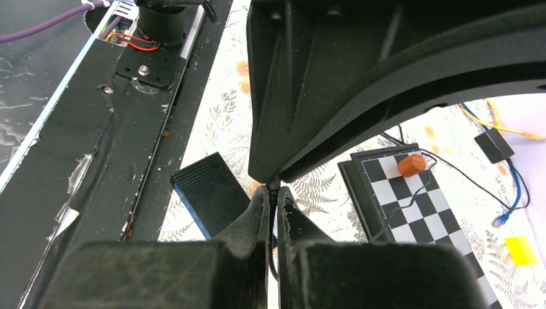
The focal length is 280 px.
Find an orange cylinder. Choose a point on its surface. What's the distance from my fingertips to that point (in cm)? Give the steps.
Where the fingertips would meet: at (274, 192), depth ≈ 14.9 cm
Orange cylinder: at (413, 165), depth ≈ 42.5 cm
Forward = object depth - fingertip depth = 42.5 - 14.9 = 27.6 cm
Right of the fingertips ≈ 21.1 cm
Down from the fingertips ≈ -0.7 cm
Straight-line distance = sqrt(forward^2 + right^2 + down^2) = sqrt(27.6^2 + 21.1^2 + (-0.7)^2) = 34.7 cm
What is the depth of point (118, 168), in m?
0.33
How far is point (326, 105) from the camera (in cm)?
10.0
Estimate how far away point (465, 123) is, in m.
0.66
